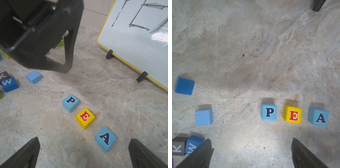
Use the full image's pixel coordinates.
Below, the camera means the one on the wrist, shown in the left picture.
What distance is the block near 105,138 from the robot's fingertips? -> approximately 3.7 inches
